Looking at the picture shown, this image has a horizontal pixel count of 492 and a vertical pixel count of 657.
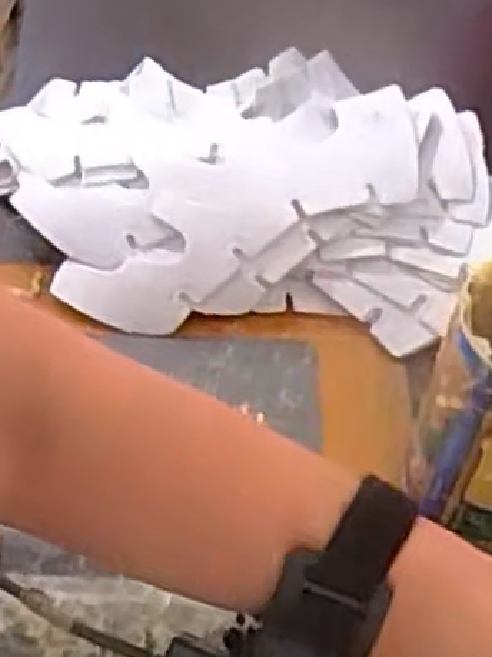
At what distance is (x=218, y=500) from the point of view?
14.32 inches

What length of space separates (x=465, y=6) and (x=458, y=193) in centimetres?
22.3

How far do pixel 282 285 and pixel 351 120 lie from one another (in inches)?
3.89

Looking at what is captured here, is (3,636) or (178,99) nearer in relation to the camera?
(3,636)

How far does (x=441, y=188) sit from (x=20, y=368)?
294 millimetres

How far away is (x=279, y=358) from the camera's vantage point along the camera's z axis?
21.15 inches

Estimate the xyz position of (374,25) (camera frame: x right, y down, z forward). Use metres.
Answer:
(0.090, -0.211, 0.734)

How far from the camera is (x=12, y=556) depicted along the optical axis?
462 mm

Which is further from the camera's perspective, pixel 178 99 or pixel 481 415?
pixel 178 99

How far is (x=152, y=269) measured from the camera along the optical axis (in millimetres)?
525

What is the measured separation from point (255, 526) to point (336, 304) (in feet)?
0.651

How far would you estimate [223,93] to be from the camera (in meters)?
0.585

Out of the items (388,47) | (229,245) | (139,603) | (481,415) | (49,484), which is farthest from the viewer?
(388,47)

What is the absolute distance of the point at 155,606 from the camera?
46.1 cm

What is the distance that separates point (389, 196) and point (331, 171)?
0.105 ft

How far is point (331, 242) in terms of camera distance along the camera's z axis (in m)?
0.535

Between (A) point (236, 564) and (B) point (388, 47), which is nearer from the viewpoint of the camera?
(A) point (236, 564)

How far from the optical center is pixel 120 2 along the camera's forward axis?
0.749 m

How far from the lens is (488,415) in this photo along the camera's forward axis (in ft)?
1.342

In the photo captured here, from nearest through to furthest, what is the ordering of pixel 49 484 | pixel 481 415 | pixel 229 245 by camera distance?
1. pixel 49 484
2. pixel 481 415
3. pixel 229 245

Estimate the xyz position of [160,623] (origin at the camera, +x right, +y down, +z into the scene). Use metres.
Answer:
(-0.036, 0.120, 0.459)

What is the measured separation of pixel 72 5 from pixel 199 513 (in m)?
0.502

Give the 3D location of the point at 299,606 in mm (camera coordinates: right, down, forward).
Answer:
(17, 89, 366)
